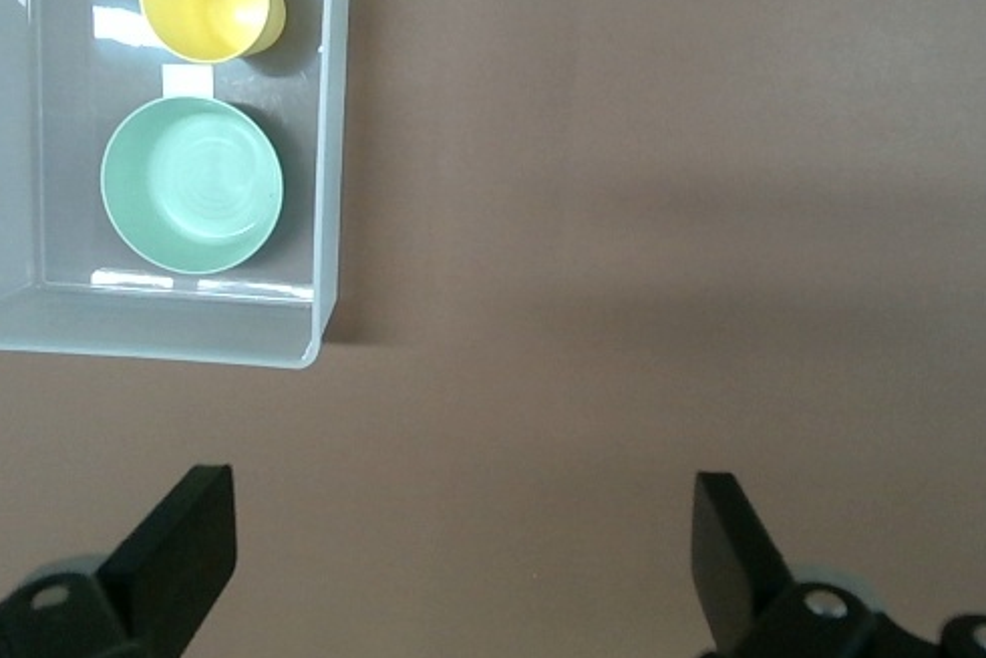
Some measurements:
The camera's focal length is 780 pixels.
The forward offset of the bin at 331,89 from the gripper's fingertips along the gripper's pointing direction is 32.7 cm.
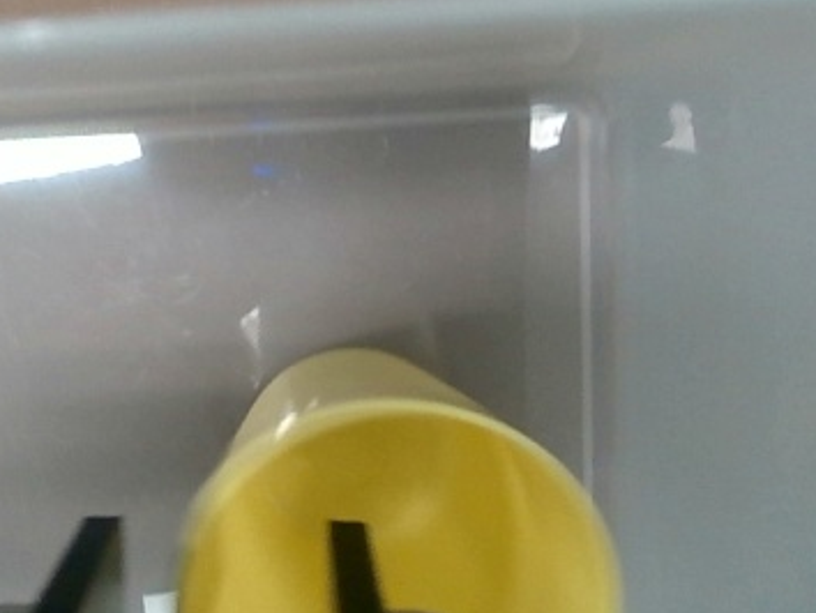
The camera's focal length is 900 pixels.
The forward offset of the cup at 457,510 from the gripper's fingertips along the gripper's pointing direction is 6.0 cm.
